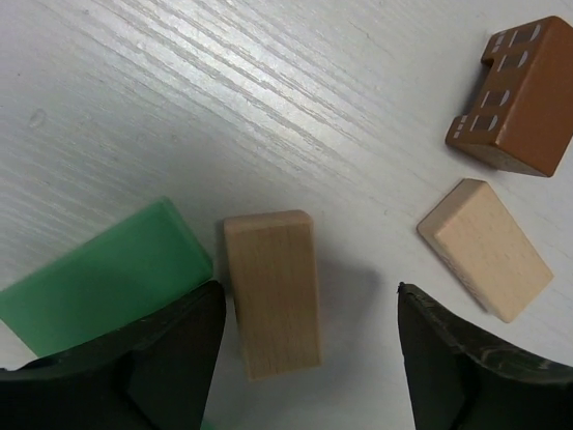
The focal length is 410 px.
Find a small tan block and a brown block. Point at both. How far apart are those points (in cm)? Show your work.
Small tan block: pixel (470, 229), depth ≈ 15.7 cm
Brown block: pixel (521, 122), depth ≈ 13.4 cm
Offset across the image ≈ 3.6 cm
Depth offset = 15.7 - 13.4 = 2.3 cm
Total distance = √(offset across the image² + depth offset²) = √(3.6² + 2.3²) = 4.3 cm
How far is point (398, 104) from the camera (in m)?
0.151
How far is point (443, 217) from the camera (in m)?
0.157
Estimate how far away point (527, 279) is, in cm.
17.1
